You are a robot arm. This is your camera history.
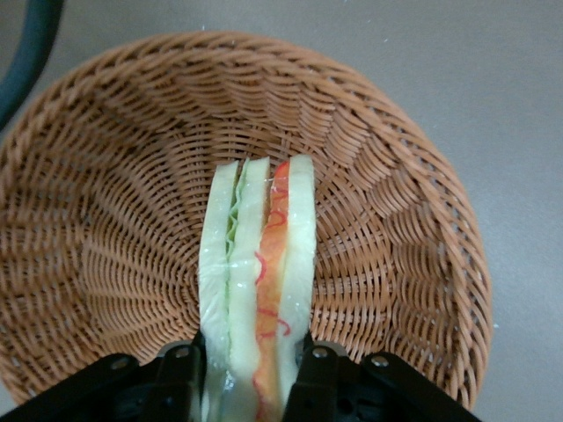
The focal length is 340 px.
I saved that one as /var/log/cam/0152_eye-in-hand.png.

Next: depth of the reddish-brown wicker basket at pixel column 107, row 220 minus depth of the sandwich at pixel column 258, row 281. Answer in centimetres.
9 cm
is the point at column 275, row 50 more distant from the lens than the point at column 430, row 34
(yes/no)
no
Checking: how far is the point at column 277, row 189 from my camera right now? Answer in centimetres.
16 cm
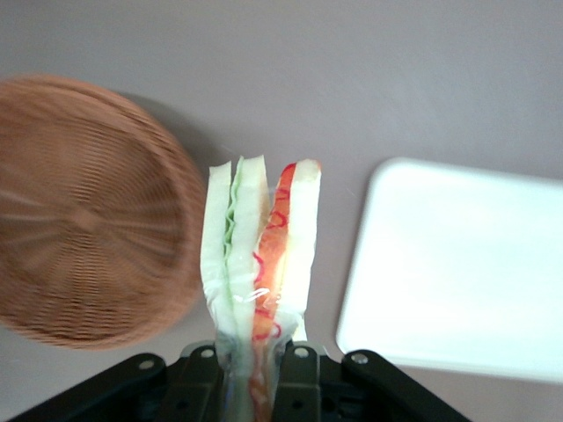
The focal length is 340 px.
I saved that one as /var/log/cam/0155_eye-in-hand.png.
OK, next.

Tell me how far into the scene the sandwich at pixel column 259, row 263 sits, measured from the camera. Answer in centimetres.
12 cm
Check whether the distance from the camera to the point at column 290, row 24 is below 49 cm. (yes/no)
yes
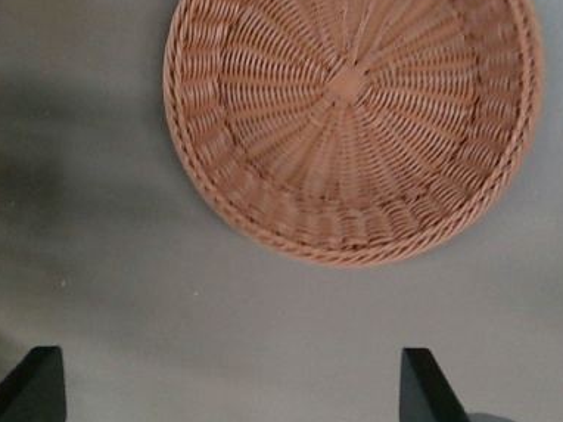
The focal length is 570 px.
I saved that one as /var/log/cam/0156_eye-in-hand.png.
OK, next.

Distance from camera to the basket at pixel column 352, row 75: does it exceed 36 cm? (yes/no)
yes
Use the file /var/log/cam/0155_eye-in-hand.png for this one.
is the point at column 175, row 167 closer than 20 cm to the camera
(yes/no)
no
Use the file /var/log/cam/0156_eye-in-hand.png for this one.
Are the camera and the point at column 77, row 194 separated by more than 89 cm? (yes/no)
no
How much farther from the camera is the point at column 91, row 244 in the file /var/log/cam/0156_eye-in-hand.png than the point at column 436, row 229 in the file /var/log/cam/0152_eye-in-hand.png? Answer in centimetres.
40 cm
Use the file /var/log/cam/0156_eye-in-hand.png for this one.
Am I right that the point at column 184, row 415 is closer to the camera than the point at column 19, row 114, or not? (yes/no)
no
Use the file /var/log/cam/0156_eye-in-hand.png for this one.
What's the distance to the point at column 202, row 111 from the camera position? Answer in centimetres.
48 cm
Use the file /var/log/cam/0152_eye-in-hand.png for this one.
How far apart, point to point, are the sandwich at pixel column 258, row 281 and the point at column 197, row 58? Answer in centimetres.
11 cm
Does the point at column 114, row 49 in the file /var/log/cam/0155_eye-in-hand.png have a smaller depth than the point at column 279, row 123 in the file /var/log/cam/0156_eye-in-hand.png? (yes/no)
yes
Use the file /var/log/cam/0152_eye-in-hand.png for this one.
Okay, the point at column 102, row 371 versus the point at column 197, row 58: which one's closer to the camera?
the point at column 102, row 371
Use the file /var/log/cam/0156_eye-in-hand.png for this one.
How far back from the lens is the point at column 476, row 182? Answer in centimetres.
46 cm
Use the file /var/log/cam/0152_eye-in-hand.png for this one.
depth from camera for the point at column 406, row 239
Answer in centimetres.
19 cm
